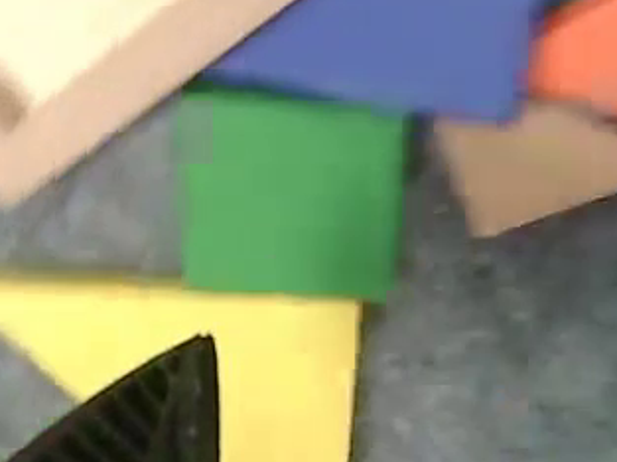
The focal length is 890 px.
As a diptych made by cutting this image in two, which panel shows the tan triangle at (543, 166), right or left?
right
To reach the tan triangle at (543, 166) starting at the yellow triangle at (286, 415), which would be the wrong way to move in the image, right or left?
left
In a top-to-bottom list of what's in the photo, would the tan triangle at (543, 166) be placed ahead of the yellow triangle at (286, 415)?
yes
